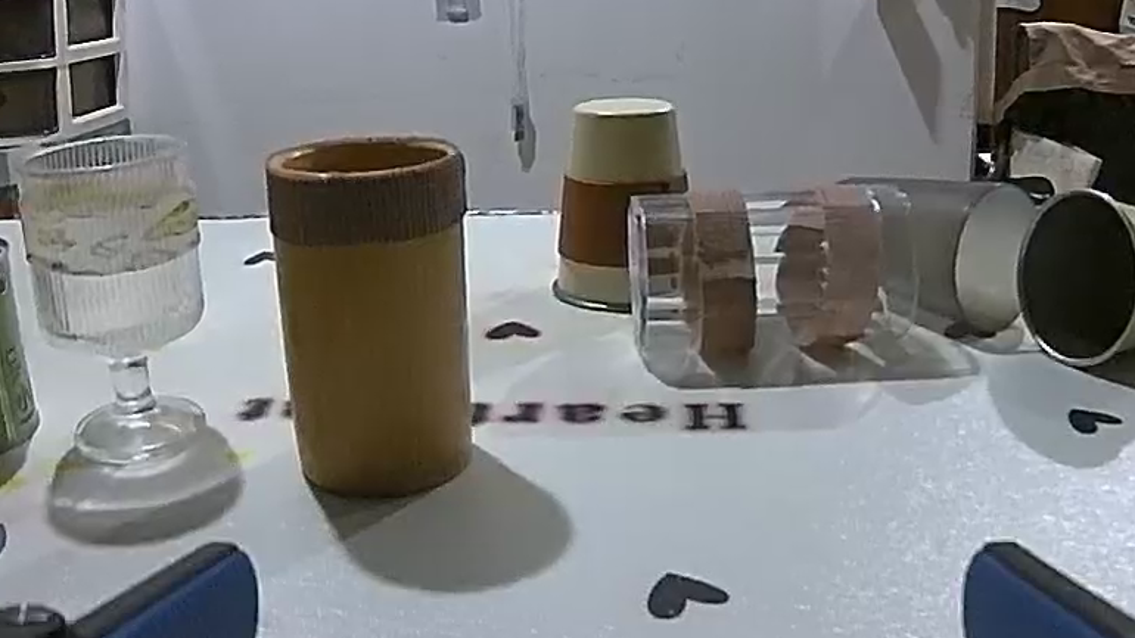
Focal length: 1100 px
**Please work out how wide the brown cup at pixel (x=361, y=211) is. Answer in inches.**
About 2.6 inches across.

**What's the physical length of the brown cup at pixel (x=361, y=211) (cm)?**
Best guess, 13.4 centimetres.

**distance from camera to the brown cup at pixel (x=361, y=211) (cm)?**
I'd estimate 35.3 centimetres.

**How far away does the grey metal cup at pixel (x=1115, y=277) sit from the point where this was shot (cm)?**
48.4 centimetres, roughly.

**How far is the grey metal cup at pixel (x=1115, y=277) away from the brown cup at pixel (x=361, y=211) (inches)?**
I get 13.6 inches.

